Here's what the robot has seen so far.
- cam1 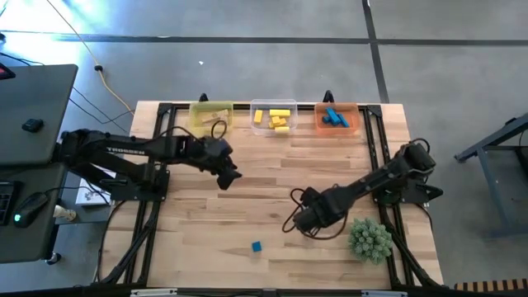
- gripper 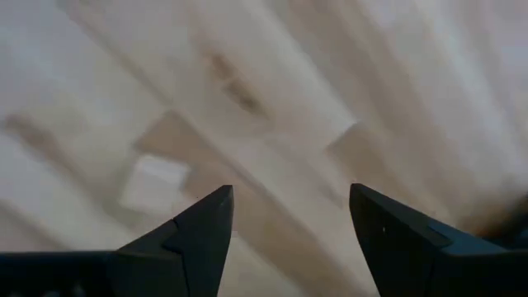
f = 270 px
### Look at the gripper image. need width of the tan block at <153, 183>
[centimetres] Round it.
4 cm.

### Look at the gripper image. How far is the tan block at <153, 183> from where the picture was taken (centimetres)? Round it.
19 cm.

